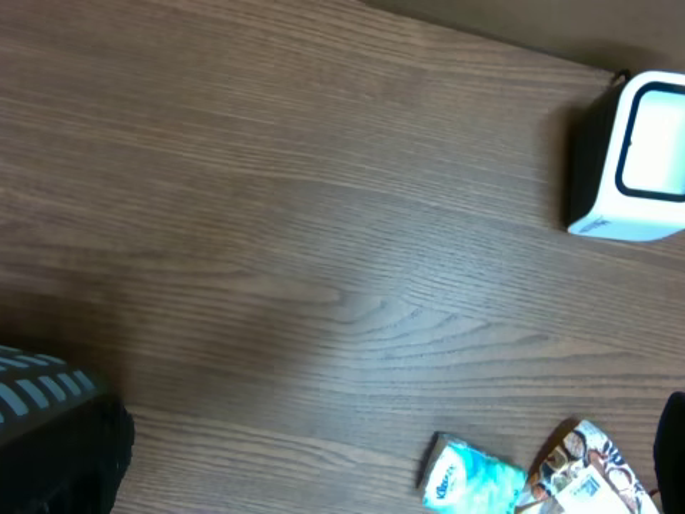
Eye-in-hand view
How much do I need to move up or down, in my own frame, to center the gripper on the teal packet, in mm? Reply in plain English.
Looking through the wrist camera, the vertical separation between the gripper's forward line and the teal packet is 243 millimeters down.
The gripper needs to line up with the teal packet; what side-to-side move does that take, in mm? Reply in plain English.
The left/right displacement of the teal packet relative to the tool tip is 81 millimeters right.
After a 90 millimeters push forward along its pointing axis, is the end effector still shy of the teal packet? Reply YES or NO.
YES.
